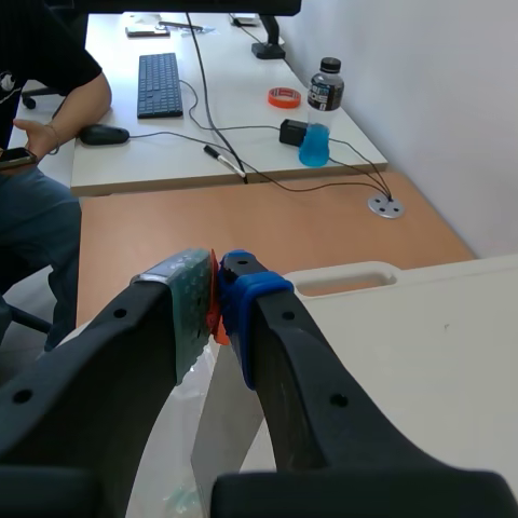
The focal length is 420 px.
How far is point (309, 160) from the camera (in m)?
0.928
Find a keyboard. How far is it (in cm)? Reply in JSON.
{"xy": [159, 75], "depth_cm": 118.8}
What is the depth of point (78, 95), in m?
0.953
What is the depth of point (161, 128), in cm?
99.8
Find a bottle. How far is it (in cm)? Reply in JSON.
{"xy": [327, 89], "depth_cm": 80.8}
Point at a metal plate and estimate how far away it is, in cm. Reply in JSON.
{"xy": [392, 209], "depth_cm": 85.1}
